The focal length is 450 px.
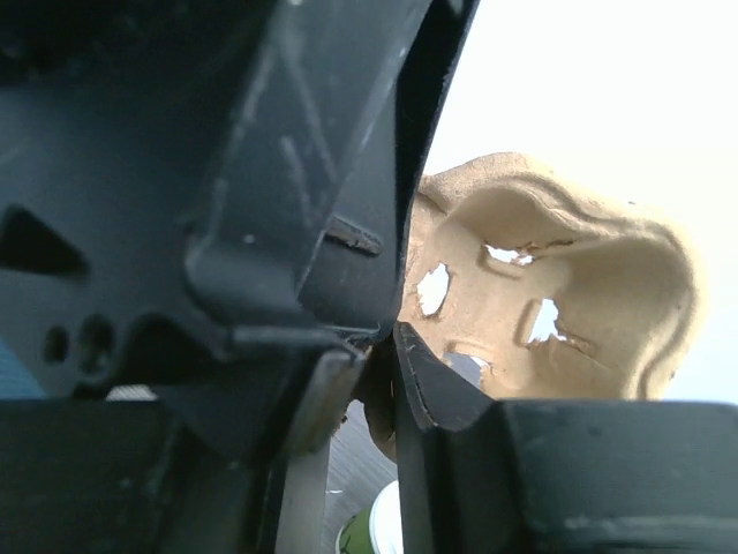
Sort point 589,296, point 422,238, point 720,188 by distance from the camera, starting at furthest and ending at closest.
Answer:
point 720,188
point 589,296
point 422,238

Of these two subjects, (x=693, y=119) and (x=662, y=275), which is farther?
(x=693, y=119)

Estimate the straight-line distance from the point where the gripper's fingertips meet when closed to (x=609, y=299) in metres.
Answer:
0.087

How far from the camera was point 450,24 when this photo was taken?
0.068m

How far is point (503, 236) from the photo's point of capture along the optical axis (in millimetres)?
151

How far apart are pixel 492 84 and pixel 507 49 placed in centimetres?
4.4

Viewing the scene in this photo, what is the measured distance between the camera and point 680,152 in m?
0.510

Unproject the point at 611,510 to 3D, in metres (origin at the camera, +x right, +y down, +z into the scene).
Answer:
(0.016, 0.015, 0.029)

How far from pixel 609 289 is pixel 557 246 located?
26mm

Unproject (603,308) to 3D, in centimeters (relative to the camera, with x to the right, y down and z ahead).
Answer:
(8.2, 1.1, 15.8)

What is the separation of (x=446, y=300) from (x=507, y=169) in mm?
63

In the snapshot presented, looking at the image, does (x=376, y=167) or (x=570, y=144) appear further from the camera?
(x=570, y=144)

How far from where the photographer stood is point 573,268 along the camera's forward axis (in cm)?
15.9

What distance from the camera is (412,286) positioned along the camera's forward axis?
0.501 ft

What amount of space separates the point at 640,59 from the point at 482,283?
476mm

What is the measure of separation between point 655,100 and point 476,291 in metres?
0.477

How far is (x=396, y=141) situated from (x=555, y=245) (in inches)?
3.37

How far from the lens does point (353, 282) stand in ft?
0.295

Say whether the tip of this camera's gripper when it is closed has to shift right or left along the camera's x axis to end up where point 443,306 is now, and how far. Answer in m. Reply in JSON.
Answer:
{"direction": "right", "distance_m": 0.031}

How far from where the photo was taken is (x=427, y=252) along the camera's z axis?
148 mm

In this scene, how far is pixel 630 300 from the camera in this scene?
0.150 m

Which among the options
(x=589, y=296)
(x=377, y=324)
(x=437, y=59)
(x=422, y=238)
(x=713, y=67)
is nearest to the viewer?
(x=437, y=59)

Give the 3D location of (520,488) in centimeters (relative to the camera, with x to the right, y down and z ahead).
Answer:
(1.1, 1.5, 3.2)

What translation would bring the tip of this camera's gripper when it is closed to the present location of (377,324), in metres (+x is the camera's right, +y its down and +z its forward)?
(0.004, -0.006, -0.039)

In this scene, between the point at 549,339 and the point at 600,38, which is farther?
the point at 600,38

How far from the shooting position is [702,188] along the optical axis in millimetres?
515

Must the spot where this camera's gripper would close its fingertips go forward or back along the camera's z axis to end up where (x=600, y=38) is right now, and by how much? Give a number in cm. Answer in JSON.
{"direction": "forward", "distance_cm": 35.1}
